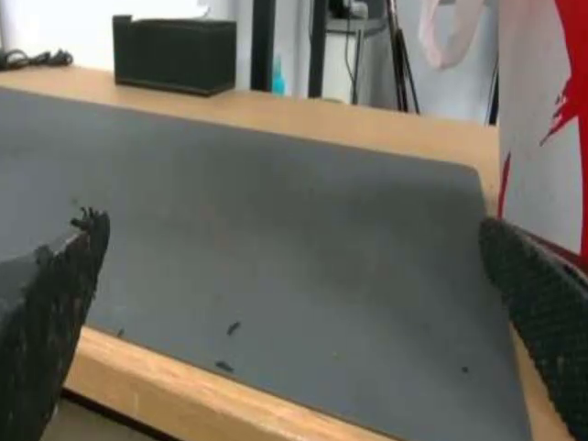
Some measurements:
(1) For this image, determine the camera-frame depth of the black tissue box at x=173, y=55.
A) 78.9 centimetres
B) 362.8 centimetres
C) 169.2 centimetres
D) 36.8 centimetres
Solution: A
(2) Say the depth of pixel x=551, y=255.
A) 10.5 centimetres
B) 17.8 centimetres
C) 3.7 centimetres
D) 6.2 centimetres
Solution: A
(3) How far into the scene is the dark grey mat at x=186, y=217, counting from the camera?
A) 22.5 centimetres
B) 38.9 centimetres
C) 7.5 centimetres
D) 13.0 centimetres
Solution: B
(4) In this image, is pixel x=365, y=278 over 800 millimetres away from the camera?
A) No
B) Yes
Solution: A
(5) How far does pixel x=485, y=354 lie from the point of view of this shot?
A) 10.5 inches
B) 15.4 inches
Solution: A
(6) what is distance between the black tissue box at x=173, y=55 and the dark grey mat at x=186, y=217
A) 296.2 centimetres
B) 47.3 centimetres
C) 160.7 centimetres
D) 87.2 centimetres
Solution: B
